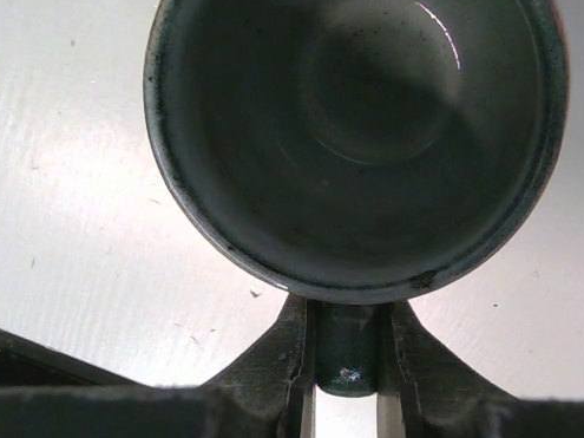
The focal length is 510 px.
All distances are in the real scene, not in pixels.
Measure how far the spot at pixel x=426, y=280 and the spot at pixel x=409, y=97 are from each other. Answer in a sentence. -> I get 0.055 m.
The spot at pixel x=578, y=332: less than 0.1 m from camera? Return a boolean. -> False
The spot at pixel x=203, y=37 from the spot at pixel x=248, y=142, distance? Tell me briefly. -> Just about 0.026 m.
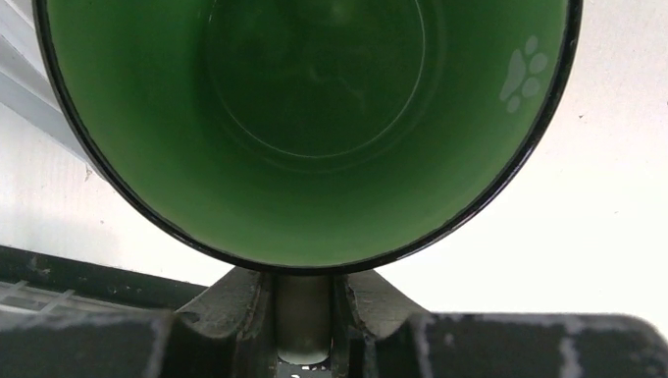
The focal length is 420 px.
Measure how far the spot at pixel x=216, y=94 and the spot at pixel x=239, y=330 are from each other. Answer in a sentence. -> I get 0.127 m.
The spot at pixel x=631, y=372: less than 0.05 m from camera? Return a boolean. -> True
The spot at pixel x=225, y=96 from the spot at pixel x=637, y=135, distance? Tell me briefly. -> Just about 0.186 m.
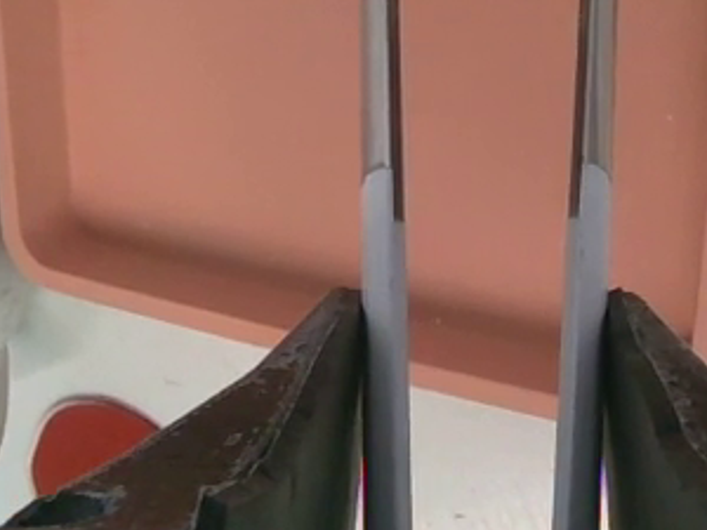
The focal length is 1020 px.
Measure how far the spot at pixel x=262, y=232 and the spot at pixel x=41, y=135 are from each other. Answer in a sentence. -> I get 0.079 m.
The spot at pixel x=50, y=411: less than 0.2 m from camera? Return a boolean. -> False
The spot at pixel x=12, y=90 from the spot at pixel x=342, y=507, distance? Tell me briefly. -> Just about 0.249 m.
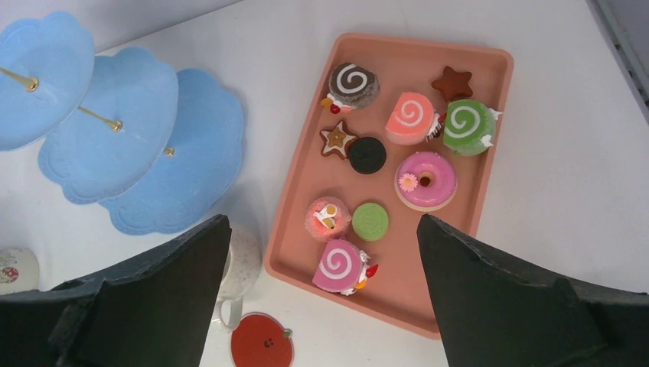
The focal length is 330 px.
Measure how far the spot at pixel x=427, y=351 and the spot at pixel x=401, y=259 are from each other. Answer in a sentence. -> I get 0.106 m.
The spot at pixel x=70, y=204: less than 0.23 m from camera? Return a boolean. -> False
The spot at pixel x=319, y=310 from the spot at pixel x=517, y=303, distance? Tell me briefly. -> Just about 0.364 m.
